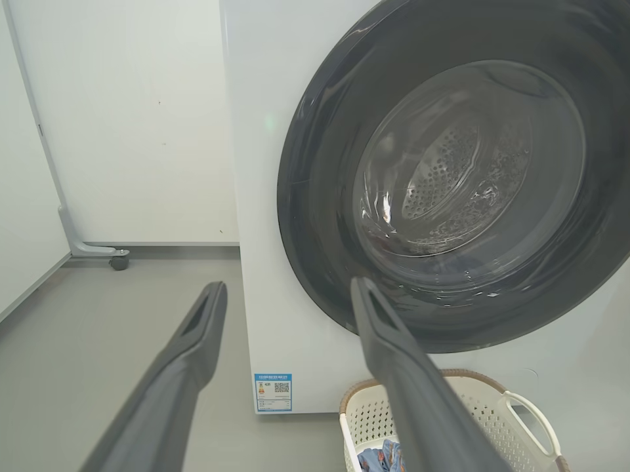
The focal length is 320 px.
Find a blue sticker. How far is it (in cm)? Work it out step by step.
Location: (273, 392)
Endpoints: (255, 393), (291, 393)
Size in the image = 291 - 255 = 36 px
Physical size: about 6.6 cm
Distance from the camera = focal length * physical size / size in the image = 320 * 6.6 / 36 = 58.7 cm
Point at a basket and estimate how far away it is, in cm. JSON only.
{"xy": [367, 427], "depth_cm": 55.6}
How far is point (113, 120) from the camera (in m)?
0.924
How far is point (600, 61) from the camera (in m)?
0.313
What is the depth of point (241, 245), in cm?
44.2
